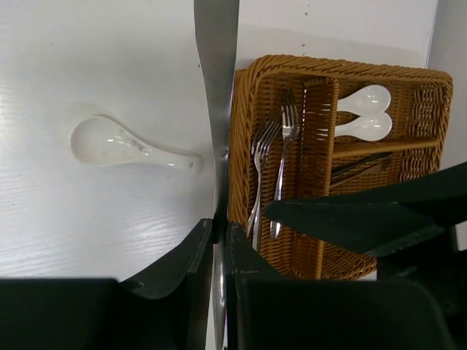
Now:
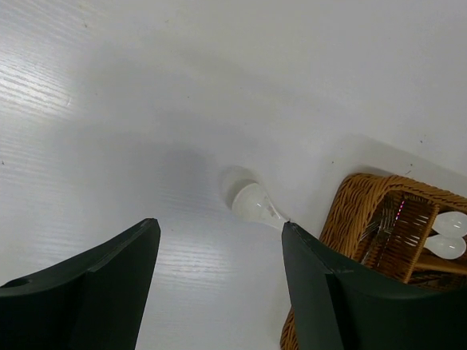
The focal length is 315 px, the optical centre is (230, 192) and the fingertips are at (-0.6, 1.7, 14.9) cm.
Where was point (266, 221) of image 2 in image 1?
[137, 159]
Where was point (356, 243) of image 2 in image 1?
[247, 151]
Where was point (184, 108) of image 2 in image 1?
out of view
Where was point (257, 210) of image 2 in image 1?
[118, 149]
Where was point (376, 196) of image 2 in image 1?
[249, 88]
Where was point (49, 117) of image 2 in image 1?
out of view
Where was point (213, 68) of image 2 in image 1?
out of view
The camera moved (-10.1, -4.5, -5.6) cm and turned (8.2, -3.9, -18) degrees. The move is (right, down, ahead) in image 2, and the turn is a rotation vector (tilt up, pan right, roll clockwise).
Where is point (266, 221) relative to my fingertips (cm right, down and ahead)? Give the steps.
Same point in image 1: (137, 159)
Lens distortion: small
Without the rotation = (137, 159) rotated by (-8.2, 3.9, 18) degrees = (168, 181)
Shift in x = 168 - 266 = -98 px
Pixels from centre = 168 - 230 = -62 px
Depth = (focal length · move right - pixels from centre · move ahead) / shift = (315 · (-10.1) - (-62) · (-5.6)) / (-98) = (-3181.5 - 347.2) / (-98) = -3528.7 / (-98) = 36.0 cm
Right of the camera = (x - centre x) · depth / focal length = (266 - 230) · 36.0 / 315 = 4.1 cm
Down from the camera = (y - centre y) · depth / focal length = (221 - 192) · 36.0 / 315 = 3.3 cm
Offset = (right, down, depth) - fingertips = (4.1, 3.3, 36.0) - (-0.6, 1.7, 14.9) = (4.7, 1.6, 21.1) cm
Is that point where the fingertips would close? no
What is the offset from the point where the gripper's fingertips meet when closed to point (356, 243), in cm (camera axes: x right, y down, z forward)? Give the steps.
Same point in image 1: (247, 151)
Lens distortion: small
Without the rotation = (247, 151) rotated by (-8.2, 3.9, 18) degrees = (273, 206)
Shift in x = 273 - 356 = -83 px
Pixels from centre = 273 - 230 = 43 px
Depth = (focal length · move right - pixels from centre · move ahead) / shift = (315 · (-10.1) - 43 · (-5.6)) / (-83) = (-3181.5 - (-240.8)) / (-83) = -2940.7 / (-83) = 35.4 cm
Right of the camera = (x - centre x) · depth / focal length = (356 - 230) · 35.4 / 315 = 14.2 cm
Down from the camera = (y - centre y) · depth / focal length = (243 - 192) · 35.4 / 315 = 5.7 cm
Offset = (right, down, depth) - fingertips = (14.2, 5.7, 35.4) - (-0.6, 1.7, 14.9) = (14.8, 4.0, 20.5) cm
Is that point where the fingertips would close? no
